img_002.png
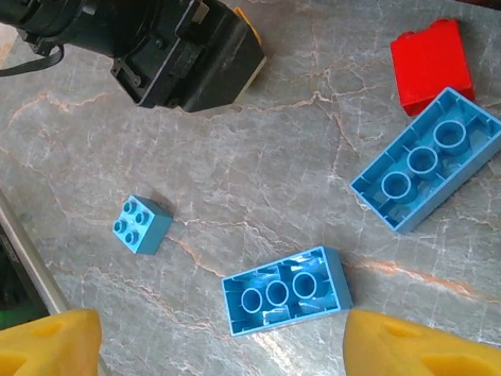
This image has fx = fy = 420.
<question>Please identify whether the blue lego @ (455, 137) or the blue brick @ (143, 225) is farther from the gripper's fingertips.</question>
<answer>The blue brick</answer>
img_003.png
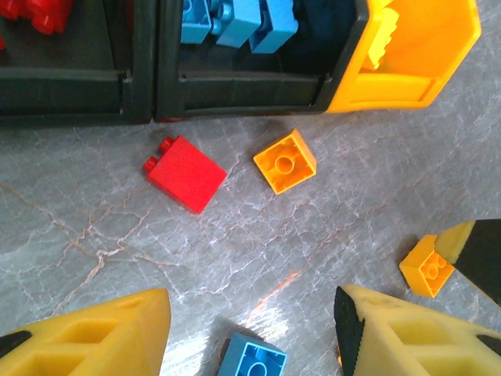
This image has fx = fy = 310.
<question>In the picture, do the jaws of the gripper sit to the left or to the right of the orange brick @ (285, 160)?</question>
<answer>Left</answer>
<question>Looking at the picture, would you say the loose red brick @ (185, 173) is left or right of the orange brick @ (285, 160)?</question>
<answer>Left</answer>
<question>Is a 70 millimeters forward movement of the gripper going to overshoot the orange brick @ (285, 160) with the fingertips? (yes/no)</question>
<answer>No</answer>
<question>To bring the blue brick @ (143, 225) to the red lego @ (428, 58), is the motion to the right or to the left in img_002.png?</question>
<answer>Right</answer>
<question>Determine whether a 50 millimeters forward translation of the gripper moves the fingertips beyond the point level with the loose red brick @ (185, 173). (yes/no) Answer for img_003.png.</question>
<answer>No</answer>
